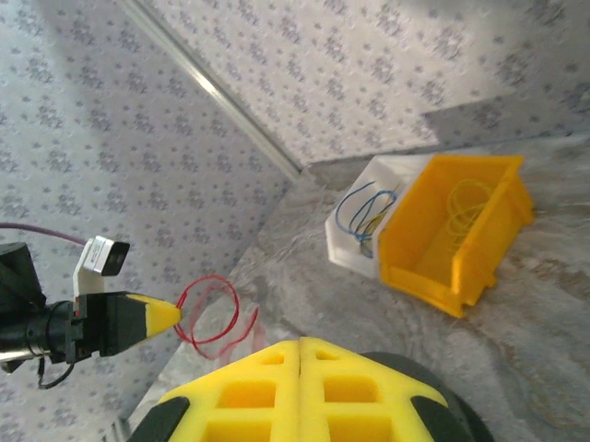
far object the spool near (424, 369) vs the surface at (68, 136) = The surface at (68, 136).
